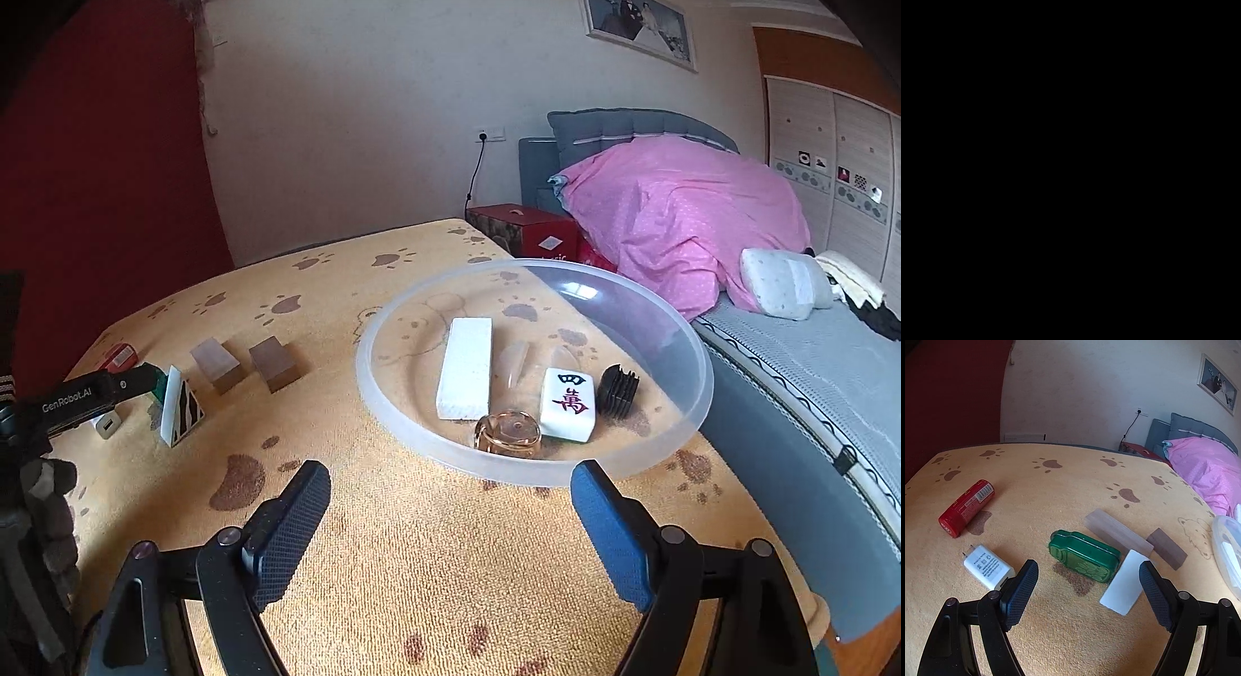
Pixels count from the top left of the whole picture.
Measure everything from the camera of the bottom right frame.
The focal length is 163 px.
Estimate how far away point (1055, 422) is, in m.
1.336
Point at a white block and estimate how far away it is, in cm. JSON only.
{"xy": [1124, 585], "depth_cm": 13.7}
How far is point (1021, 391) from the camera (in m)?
1.030
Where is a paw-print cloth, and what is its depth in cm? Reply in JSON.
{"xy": [1061, 498], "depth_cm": 24.2}
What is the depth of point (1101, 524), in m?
0.198
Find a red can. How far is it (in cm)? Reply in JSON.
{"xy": [966, 508], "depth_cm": 15.7}
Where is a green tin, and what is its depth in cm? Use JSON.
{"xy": [1085, 556], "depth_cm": 13.2}
